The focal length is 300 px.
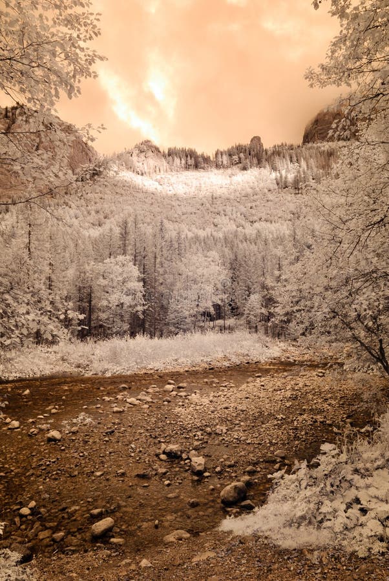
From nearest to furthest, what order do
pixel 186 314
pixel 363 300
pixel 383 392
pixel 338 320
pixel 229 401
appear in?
pixel 363 300, pixel 338 320, pixel 383 392, pixel 229 401, pixel 186 314

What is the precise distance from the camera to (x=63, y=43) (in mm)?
3812

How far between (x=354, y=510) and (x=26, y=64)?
272 inches

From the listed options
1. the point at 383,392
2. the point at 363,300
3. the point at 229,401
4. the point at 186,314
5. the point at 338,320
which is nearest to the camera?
the point at 363,300

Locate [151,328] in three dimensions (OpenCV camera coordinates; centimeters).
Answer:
(-642, 575, 4425)

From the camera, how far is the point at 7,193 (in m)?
4.45

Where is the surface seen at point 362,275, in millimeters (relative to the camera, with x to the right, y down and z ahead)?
(2850, -258, 5031)

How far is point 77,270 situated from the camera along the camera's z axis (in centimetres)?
3862

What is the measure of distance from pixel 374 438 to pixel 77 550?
227 inches

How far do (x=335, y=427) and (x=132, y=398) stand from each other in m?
7.24

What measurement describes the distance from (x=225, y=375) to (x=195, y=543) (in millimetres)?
11788

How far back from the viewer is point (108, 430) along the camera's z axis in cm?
889

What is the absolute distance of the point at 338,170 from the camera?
11.5m

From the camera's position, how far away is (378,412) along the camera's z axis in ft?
29.0

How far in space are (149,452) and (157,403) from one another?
3.56 metres

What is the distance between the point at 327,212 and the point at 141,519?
971cm

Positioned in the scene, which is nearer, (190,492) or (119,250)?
(190,492)

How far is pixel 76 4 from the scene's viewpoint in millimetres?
3982

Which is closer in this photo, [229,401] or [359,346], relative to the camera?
[359,346]

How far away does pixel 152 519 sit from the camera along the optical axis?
17.7ft

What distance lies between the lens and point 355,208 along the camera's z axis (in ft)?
16.1

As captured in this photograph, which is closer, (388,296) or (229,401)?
(388,296)

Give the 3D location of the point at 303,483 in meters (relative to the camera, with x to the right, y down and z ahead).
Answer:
(1.85, 3.27, 5.02)
